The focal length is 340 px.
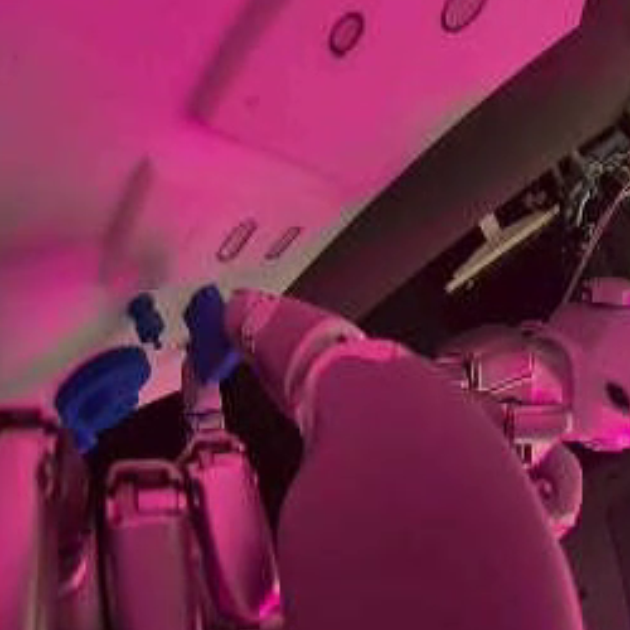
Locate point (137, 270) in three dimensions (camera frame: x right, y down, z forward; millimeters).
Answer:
(-70, -17, 127)

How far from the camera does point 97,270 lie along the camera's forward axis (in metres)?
0.111

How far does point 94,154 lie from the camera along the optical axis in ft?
0.251

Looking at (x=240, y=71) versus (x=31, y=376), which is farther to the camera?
(x=31, y=376)

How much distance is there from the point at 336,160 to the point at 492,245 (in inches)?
56.53

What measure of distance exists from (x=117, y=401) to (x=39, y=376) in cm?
4.9

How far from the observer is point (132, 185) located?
3.74 inches

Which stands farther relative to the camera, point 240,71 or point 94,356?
point 94,356

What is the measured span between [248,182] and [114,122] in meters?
0.061

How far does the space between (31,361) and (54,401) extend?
0.046 metres

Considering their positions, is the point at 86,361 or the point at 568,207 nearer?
the point at 86,361

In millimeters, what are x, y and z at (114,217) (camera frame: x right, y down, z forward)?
(-63, -28, 99)

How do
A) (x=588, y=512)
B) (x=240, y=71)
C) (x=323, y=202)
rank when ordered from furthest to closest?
(x=588, y=512), (x=323, y=202), (x=240, y=71)

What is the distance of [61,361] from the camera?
135 millimetres

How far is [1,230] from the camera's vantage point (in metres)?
0.067

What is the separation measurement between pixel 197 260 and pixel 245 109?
0.070 m

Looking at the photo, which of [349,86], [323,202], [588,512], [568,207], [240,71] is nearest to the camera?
[240,71]

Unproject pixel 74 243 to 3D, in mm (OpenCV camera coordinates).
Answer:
(-75, -23, 93)

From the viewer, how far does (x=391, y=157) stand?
0.182 meters

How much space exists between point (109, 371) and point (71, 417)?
0.030 m

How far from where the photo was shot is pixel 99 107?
68mm

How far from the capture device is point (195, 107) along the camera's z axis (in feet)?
0.293

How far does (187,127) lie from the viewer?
93 mm
